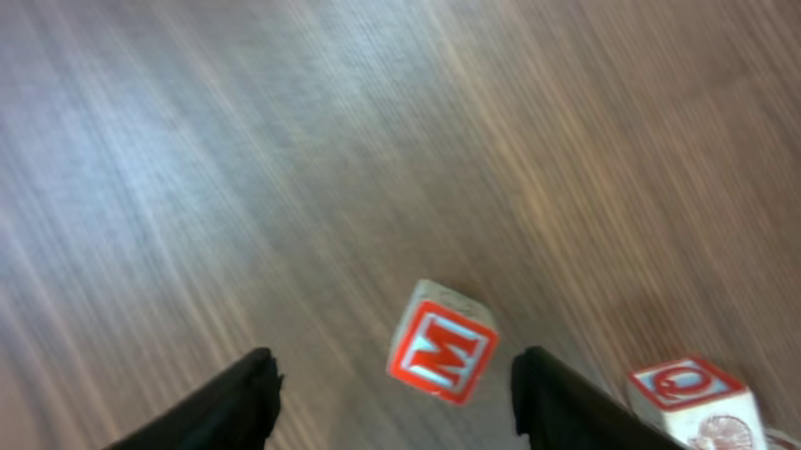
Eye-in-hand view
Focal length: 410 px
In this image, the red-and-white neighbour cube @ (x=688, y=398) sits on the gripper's right.
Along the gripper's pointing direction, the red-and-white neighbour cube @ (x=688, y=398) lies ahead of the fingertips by 3 cm.
